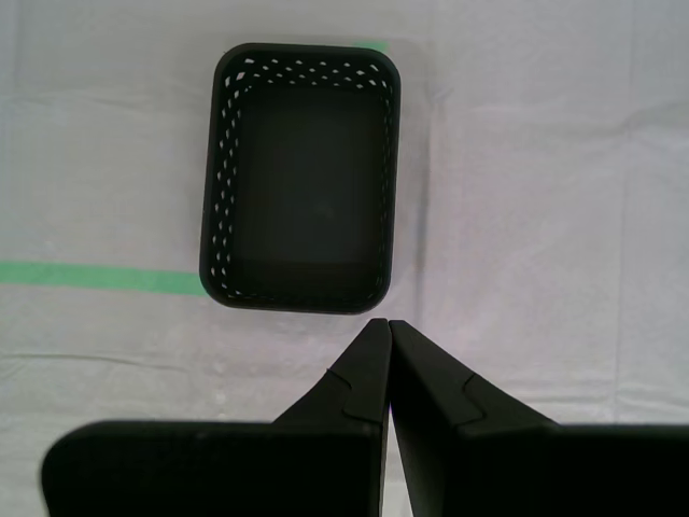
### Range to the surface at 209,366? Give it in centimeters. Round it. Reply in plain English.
The surface at 209,366 is at a depth of 35cm.

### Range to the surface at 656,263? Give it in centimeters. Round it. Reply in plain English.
The surface at 656,263 is at a depth of 35cm.

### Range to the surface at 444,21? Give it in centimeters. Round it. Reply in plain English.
The surface at 444,21 is at a depth of 35cm.

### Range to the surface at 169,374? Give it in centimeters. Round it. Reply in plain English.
The surface at 169,374 is at a depth of 35cm.

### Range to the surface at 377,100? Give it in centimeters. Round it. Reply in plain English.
The surface at 377,100 is at a depth of 35cm.

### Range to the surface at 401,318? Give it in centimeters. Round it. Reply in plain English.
The surface at 401,318 is at a depth of 35cm.

